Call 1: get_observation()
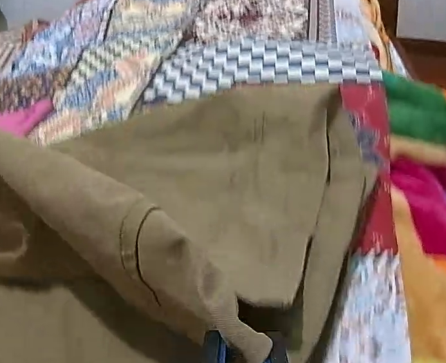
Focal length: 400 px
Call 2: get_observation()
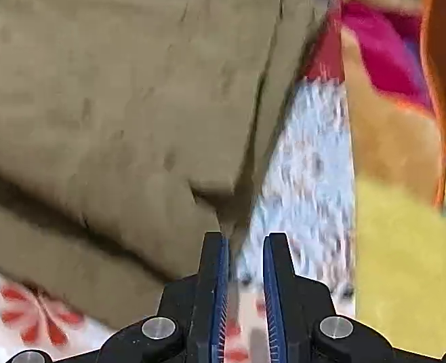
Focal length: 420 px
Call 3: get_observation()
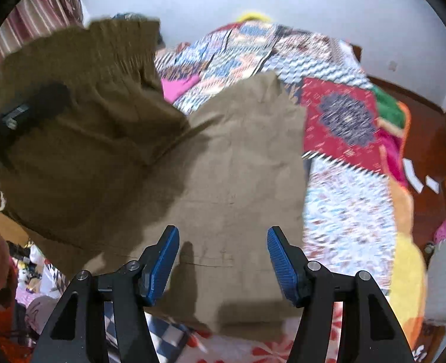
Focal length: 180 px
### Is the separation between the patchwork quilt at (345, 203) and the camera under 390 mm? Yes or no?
yes

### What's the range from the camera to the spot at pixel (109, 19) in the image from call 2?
287 mm

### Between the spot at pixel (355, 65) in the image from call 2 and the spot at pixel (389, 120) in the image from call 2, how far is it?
67 mm

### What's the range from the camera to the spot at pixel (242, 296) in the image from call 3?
121 mm

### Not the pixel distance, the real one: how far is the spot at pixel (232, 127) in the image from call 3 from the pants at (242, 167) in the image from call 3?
68 mm

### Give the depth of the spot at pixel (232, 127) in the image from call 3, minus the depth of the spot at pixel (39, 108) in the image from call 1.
-303 mm

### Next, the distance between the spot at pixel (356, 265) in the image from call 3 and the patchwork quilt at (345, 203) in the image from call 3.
74 mm

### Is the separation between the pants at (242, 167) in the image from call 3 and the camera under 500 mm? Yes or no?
yes

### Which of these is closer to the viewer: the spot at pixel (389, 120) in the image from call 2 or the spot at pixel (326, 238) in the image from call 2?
the spot at pixel (326, 238) in the image from call 2

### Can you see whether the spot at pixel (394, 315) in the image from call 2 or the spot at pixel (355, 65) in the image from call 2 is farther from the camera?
the spot at pixel (355, 65) in the image from call 2

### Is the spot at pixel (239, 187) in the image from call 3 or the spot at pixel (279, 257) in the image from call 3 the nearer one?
the spot at pixel (279, 257) in the image from call 3

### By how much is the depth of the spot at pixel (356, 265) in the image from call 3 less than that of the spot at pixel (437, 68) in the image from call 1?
1340 mm

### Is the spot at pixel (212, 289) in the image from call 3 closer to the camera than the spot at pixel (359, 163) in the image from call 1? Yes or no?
yes

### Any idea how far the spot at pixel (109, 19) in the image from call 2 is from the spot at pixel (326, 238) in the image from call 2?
216 mm

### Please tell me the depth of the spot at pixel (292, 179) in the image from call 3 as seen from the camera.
190 mm

